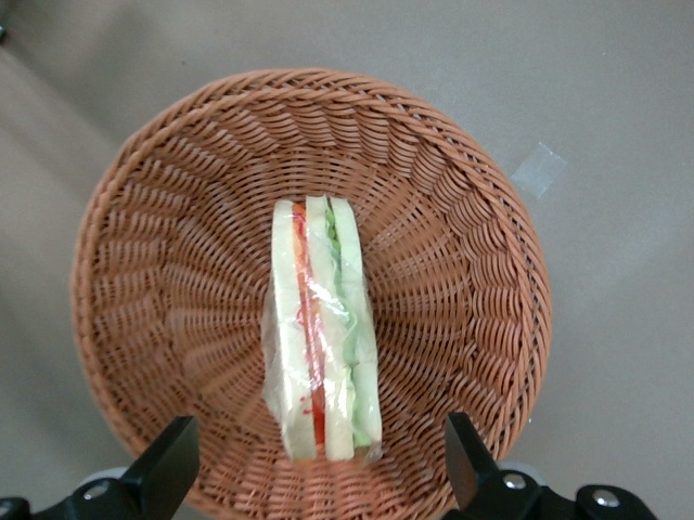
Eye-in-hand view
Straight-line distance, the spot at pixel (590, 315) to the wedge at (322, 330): 197 mm.
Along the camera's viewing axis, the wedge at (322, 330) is 211 mm out.
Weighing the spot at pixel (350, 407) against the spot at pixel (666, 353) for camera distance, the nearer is the spot at pixel (350, 407).
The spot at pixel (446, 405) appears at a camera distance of 286 mm.
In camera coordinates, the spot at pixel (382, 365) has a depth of 296 mm.
